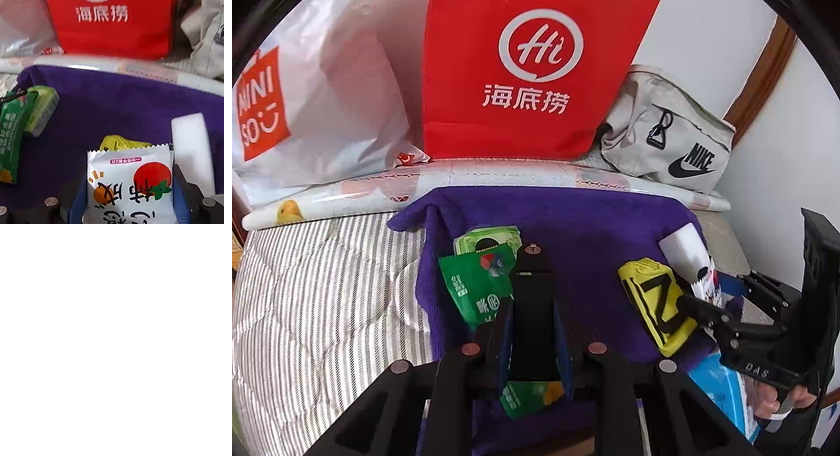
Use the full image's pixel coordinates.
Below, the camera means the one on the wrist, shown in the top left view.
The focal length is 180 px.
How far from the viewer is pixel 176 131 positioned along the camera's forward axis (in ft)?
0.471

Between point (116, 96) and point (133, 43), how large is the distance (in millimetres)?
109

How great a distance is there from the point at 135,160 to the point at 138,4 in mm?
229

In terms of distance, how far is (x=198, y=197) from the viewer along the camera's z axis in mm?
73

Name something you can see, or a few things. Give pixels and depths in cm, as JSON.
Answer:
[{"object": "green sponge", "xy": [42, 111], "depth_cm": 22.2}, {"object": "white packet", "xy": [130, 194], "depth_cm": 9.2}, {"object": "white foam block", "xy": [193, 151], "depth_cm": 12.7}]

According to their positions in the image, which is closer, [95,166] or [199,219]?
[199,219]

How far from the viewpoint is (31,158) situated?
0.663 feet

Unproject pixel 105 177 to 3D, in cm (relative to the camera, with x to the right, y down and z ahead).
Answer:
(-0.4, 3.8, 9.8)

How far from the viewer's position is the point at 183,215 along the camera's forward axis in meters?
0.070

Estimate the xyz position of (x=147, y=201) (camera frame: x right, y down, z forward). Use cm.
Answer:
(1.9, 5.1, 8.9)

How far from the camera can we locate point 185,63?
29.8 cm

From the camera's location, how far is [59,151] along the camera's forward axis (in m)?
0.206

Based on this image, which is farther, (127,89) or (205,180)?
(127,89)

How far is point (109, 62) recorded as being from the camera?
25.4 cm

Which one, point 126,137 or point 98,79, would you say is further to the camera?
point 98,79

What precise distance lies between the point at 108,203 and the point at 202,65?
239mm

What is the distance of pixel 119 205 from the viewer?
0.297ft

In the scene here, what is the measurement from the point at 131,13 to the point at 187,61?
0.458ft
